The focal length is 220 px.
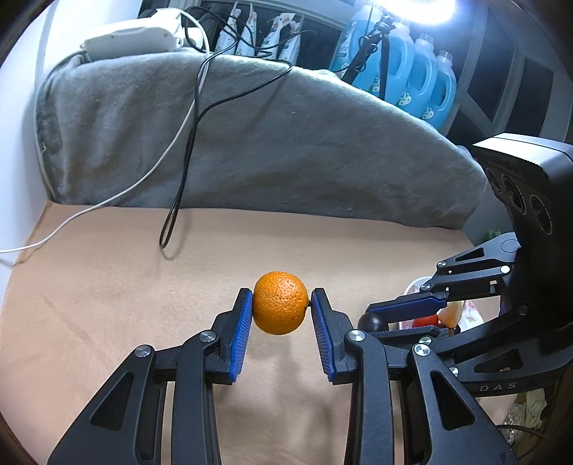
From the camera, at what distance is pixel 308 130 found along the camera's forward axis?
22.6cm

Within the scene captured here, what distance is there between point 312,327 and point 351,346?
0.13 m

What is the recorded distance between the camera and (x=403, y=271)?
0.28 meters

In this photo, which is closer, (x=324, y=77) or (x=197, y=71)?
(x=197, y=71)

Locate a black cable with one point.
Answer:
(178,200)

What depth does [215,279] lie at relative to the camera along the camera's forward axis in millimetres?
202

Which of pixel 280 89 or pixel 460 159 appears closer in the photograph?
pixel 280 89

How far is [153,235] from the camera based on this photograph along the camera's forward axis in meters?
0.22

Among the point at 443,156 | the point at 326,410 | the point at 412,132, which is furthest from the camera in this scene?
the point at 443,156

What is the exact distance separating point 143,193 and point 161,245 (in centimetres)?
8.3

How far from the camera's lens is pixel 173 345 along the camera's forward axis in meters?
0.14

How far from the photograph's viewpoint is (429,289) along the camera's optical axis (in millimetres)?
124

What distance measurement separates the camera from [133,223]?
8.63 inches

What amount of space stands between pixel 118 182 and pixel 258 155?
18.0cm

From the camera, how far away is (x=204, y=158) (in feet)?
0.75

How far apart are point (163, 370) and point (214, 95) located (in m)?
0.22

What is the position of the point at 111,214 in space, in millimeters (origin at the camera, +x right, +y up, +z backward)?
(-217, 30, -217)

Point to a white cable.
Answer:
[99, 206]

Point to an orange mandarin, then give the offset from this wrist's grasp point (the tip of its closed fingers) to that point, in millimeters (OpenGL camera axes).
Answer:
(280,302), offset (-1, 1, 20)

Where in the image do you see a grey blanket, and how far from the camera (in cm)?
[250,142], 22.6 cm

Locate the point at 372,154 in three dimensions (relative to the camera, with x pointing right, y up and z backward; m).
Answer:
(0.121, 0.112, -0.264)
